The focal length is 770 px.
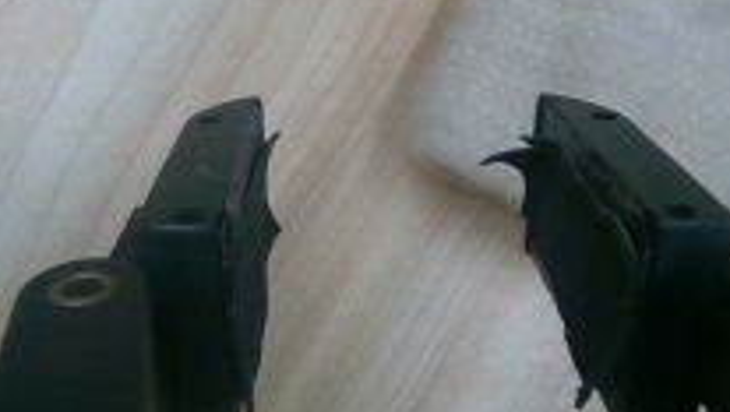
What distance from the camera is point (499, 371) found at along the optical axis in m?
0.169

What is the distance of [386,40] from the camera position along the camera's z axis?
0.180 meters

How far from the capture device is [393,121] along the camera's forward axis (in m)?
0.177

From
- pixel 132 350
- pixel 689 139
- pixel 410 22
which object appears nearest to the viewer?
pixel 132 350

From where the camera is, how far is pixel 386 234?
17.2 centimetres

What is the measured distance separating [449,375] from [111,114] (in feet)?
0.308

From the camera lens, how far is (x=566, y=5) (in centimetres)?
16.4

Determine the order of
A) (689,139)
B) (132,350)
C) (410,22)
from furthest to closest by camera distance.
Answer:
(410,22) → (689,139) → (132,350)

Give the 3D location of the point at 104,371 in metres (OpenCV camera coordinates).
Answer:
(-0.022, 0.014, 0.064)

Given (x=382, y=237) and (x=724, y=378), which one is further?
(x=382, y=237)

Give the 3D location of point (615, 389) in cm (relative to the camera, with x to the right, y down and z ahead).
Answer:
(2.7, 2.0, 8.5)

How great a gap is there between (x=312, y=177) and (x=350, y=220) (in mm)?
13

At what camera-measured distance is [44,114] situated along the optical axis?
0.545 feet

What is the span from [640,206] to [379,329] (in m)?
0.093

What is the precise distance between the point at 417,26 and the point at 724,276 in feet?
0.385

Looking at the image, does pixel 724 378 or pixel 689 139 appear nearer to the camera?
pixel 724 378

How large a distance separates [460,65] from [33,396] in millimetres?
123

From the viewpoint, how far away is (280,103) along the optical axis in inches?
6.85

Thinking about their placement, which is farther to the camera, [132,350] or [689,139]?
[689,139]

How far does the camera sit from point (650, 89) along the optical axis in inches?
6.33

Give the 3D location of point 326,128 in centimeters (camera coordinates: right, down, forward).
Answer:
(-0.9, -1.8, 17.4)

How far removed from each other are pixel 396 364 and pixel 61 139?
88 millimetres

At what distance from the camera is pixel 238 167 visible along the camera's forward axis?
0.092 m
